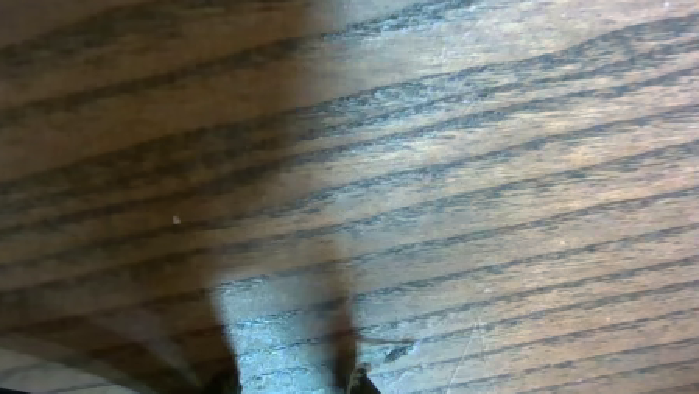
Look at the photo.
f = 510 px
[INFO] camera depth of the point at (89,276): 7.7 cm
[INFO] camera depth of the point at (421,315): 9.4 cm
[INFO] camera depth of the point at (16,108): 6.5 cm
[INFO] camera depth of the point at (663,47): 8.2 cm
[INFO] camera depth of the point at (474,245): 9.0 cm
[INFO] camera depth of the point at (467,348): 9.9 cm
